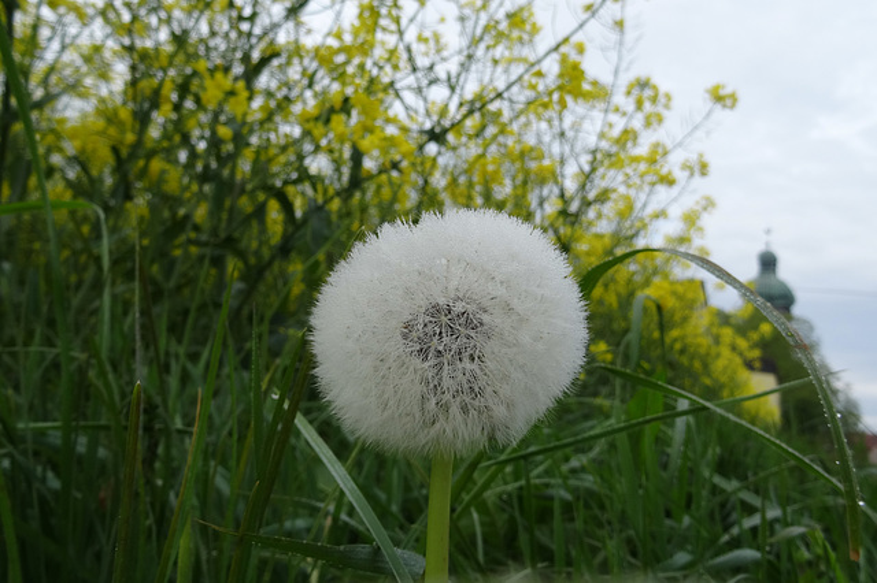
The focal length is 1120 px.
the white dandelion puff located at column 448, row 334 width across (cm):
5
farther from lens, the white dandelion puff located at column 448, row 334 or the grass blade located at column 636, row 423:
grass blade
